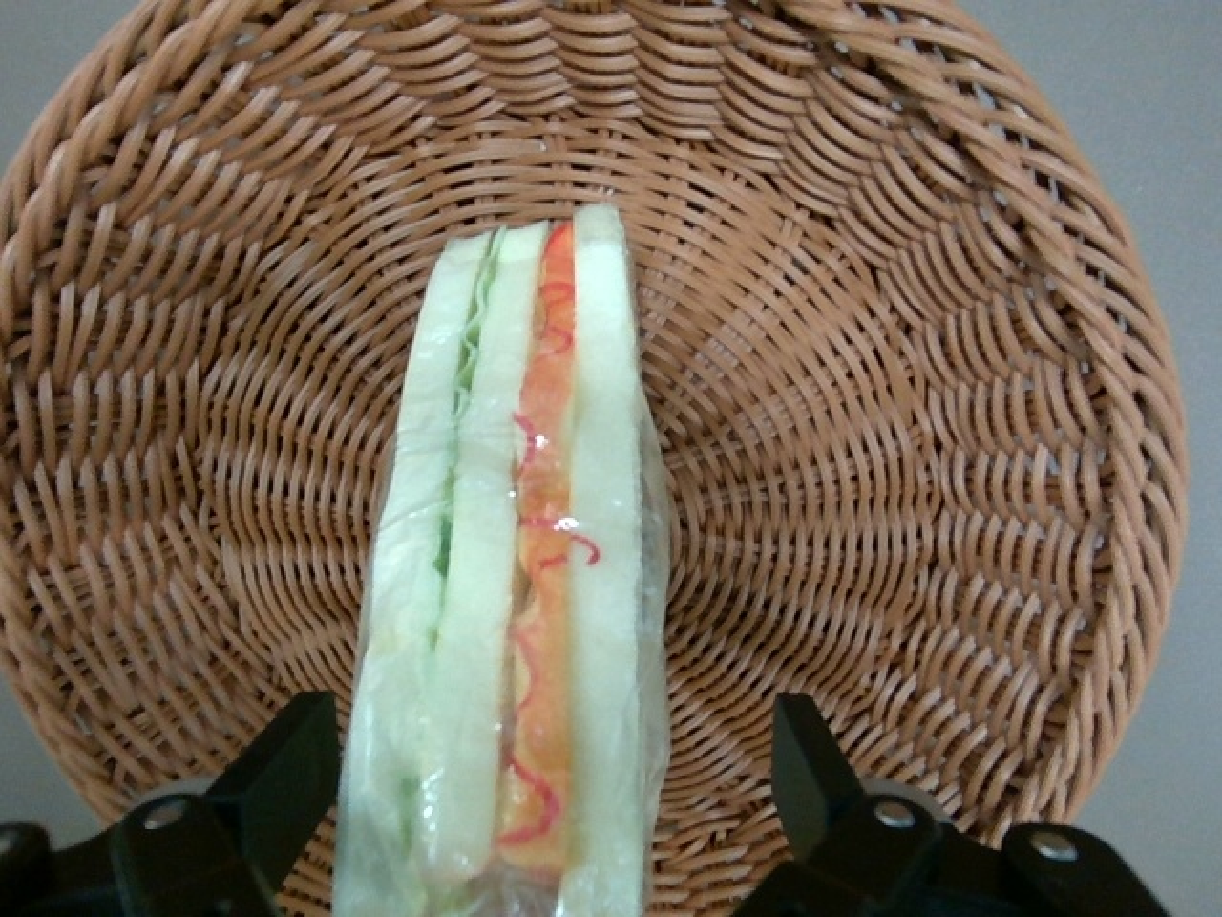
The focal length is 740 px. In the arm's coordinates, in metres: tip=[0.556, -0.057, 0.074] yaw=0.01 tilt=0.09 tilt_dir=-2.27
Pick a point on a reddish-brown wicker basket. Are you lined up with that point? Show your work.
Reddish-brown wicker basket: pixel (917, 383)
Going straight down, the gripper lands at: (561, 705)
Offset right in the image ≈ 0.093 m
Offset up in the image ≈ 0.064 m
Image right, in the arm's axes = (cos(yaw), sin(yaw)) = (cos(0.01), sin(0.01)) = (1.000, 0.010)
Image up, in the arm's axes = (-sin(yaw), cos(yaw)) = (-0.010, 1.000)
Move = offset right × image right + offset up × image up = 0.093 × (1.000, 0.010) + 0.064 × (-0.010, 1.000) = (0.092, 0.065) m
Target = tip + move = (0.556, -0.057) + (0.092, 0.065) = (0.648, 0.008) m
Distance to move = √(0.092² + 0.065²) = 0.113 m
Lined up (within 0.02 m)? 0.113 ≥ 0.02, so no
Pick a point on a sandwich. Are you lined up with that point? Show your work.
Sandwich: pixel (516, 574)
Going straight down, the gripper lands at: (561, 705)
Offset right in the image ≈ -0.004 m
Offset up in the image ≈ 0.041 m
Image right, in the arm's axes = (cos(yaw), sin(yaw)) = (cos(0.01), sin(0.01)) = (1.000, 0.010)
Image up, in the arm's axes = (-sin(yaw), cos(yaw)) = (-0.010, 1.000)
Move = offset right × image right + offset up × image up = -0.004 × (1.000, 0.010) + 0.041 × (-0.010, 1.000) = (-0.004, 0.041) m
Target = tip + move = (0.556, -0.057) + (-0.004, 0.041) = (0.552, -0.016) m
Distance to move = √((-0.004)² + 0.041²) = 0.041 m
Lined up (within 0.02 m)? 0.041 ≥ 0.02, so no
